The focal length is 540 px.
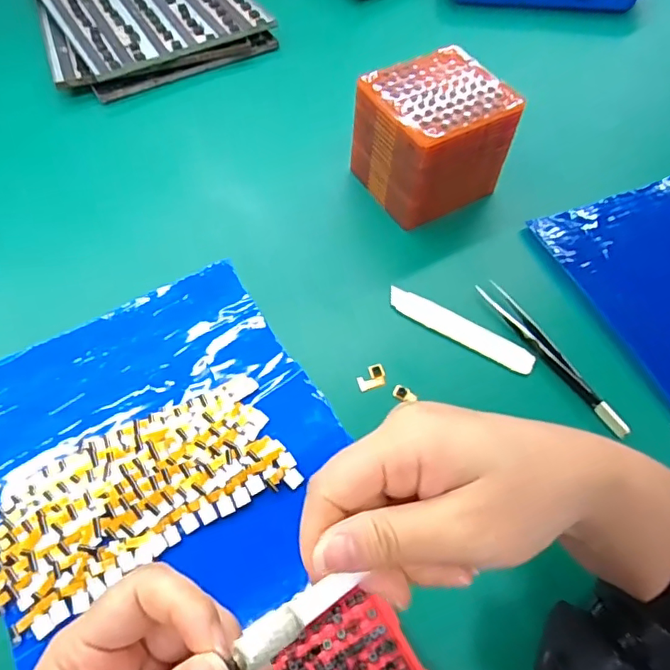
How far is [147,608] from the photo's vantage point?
0.176 metres

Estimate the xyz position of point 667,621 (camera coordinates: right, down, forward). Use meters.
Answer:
(0.129, 0.111, 0.208)

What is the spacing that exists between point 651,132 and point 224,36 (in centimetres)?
42.4

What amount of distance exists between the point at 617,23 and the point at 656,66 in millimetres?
71

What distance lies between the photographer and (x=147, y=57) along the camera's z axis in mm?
487

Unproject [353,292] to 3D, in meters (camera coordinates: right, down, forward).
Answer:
(0.013, -0.031, 0.382)

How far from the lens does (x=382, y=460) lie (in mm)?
187

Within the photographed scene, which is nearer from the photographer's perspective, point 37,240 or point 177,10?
point 37,240

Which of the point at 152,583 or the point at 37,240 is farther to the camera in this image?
the point at 37,240

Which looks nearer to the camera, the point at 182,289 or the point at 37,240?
the point at 182,289

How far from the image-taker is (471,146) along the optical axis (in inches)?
14.46

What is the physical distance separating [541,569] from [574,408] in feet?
0.328

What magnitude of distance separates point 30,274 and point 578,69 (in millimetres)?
575

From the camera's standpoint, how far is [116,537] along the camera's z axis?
28.2 cm

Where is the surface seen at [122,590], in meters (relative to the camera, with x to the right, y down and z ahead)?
(-0.071, 0.085, 0.178)

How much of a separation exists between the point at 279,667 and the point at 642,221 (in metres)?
0.381

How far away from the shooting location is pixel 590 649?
20.7 centimetres

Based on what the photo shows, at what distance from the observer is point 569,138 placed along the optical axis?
567mm

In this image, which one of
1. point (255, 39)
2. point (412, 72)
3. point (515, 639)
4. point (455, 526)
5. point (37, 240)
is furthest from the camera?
point (255, 39)

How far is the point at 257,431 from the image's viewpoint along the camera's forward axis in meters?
0.315

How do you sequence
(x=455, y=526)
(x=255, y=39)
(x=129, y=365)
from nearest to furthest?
(x=455, y=526), (x=129, y=365), (x=255, y=39)

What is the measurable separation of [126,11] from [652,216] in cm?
51.4

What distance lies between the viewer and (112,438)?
0.313 metres
